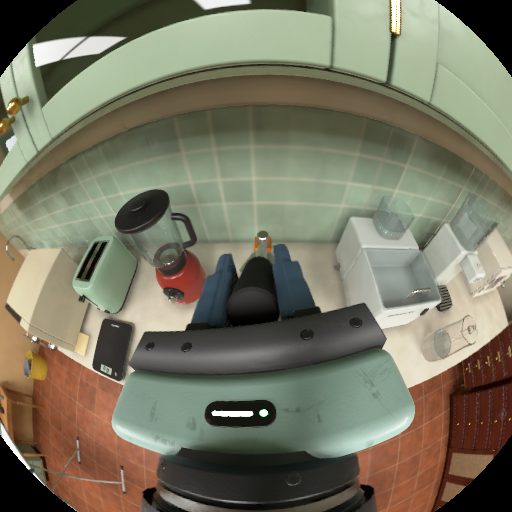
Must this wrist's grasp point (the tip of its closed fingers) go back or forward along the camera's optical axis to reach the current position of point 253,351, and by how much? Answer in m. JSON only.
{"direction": "back", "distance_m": 0.098}

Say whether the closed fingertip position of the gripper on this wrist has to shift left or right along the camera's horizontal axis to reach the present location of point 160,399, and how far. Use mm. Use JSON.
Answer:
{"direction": "left", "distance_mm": 29}

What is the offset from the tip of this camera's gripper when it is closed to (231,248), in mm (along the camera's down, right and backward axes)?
(-37, -98, -603)

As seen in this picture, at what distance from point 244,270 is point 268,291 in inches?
1.93

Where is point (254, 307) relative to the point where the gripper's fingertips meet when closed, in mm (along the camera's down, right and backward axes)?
(19, 0, 62)

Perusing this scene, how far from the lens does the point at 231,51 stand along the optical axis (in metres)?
0.084

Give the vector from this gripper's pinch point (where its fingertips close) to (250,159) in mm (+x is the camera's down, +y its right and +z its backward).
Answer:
(-276, -15, -326)

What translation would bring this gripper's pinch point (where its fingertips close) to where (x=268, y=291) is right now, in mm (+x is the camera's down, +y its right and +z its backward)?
(11, 7, 62)

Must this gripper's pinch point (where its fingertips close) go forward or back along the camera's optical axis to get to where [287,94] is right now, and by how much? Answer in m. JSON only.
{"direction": "forward", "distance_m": 0.174}

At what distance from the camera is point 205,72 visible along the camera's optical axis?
0.378 ft

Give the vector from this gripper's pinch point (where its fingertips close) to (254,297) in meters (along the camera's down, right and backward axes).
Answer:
(0.014, 0.000, 0.063)

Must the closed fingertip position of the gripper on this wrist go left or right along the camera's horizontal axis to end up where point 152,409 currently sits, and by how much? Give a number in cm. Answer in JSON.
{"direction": "left", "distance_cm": 3.1}

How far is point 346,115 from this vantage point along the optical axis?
0.346 metres

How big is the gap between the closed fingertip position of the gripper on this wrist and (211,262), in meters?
0.591

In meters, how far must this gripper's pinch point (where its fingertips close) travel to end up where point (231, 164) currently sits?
0.439

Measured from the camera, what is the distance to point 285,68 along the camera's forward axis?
0.122m

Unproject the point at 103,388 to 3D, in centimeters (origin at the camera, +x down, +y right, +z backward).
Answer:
(121.9, -140.3, -100.9)

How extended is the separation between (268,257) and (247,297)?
22.4 cm

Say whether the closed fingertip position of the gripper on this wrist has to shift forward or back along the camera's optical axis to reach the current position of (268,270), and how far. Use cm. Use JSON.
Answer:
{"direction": "back", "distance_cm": 1.8}

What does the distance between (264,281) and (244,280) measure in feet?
0.037
